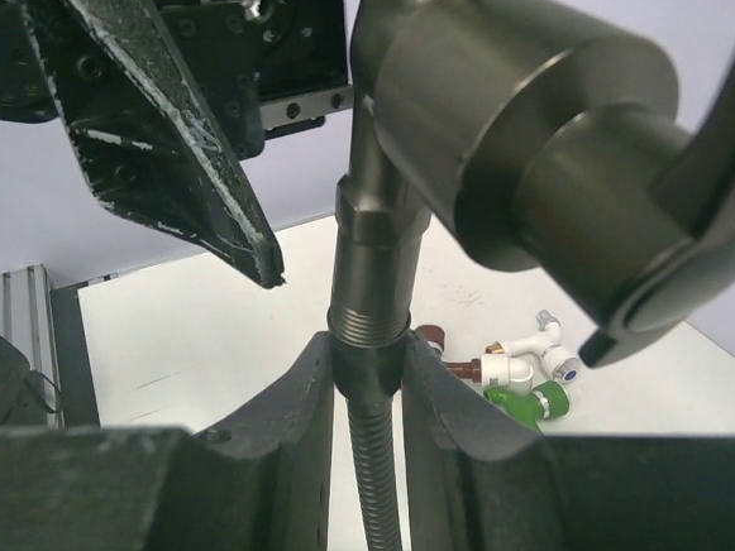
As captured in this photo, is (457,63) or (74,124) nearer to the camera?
(457,63)

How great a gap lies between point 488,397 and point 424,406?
1.529 ft

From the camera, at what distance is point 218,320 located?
2.096 ft

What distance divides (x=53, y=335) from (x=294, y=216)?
0.415 m

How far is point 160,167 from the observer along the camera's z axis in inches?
5.65

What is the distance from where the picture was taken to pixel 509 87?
0.216 feet

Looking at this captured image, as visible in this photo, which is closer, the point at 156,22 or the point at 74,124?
the point at 156,22

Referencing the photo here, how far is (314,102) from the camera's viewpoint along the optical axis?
0.626 ft

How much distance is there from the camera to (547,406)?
513mm

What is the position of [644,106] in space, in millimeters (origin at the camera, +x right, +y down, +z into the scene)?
(40, -24, 71)

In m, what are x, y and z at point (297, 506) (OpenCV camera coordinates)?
(-0.010, 0.034, 0.071)

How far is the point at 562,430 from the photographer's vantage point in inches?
20.47

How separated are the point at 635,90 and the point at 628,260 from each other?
0.092 feet

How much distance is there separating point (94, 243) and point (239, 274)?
0.232m

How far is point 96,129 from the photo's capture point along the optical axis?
0.136 metres

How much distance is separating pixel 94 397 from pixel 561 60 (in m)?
0.610

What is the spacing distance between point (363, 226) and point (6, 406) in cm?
46.5

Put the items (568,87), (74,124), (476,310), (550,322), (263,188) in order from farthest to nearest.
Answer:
(263,188) → (476,310) → (550,322) → (74,124) → (568,87)

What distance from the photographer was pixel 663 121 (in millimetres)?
66

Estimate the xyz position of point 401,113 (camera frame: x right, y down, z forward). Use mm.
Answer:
(5, -26, 80)

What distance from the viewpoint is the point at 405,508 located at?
45.6cm

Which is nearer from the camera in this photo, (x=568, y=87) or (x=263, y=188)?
(x=568, y=87)

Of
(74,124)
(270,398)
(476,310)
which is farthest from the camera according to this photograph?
(476,310)
